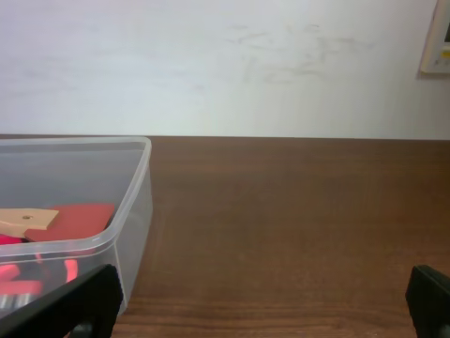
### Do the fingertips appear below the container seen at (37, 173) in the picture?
yes

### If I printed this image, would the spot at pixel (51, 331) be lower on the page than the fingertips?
yes

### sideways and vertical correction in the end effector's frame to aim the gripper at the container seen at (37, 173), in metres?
0.27 metres to the left / 0.08 metres down

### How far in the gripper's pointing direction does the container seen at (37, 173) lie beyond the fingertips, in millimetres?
252 millimetres

